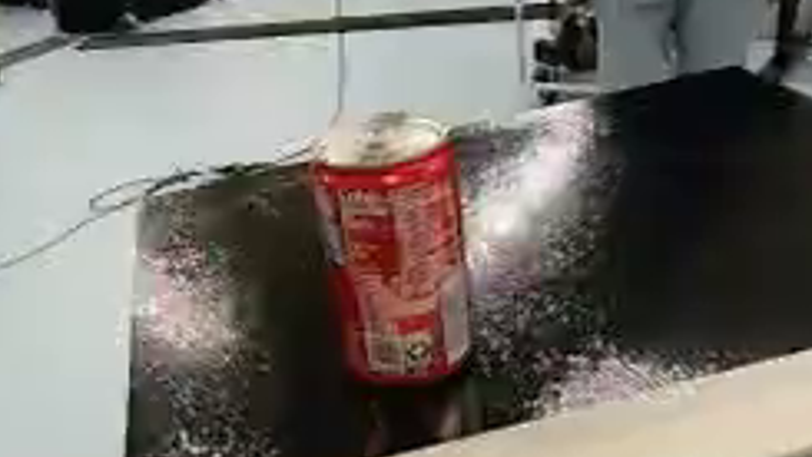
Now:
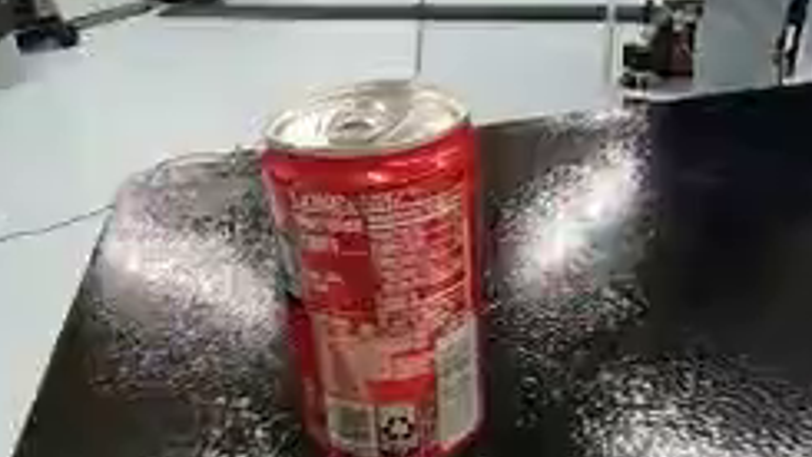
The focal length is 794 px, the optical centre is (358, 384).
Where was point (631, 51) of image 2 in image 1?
[541, 47]
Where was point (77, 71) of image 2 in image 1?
[3, 109]
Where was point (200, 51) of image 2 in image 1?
[124, 79]
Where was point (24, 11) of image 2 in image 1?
out of view
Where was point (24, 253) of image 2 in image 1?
out of view
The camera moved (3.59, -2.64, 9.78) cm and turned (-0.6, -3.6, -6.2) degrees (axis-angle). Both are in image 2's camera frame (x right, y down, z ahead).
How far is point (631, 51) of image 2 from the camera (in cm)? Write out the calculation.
Same point in image 1: (541, 47)
Lens distortion: small
With the camera's turn undone = (541, 47) rotated by (0.6, 3.6, 6.2) degrees = (632, 56)
Shift in y = 56 - 51 = 5 px, too small to triangulate
Depth by eye ~ 273.8 cm
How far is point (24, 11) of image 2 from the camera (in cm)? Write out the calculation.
Same point in image 1: out of view, so can't triangulate
Depth by eye ~ 414.3 cm
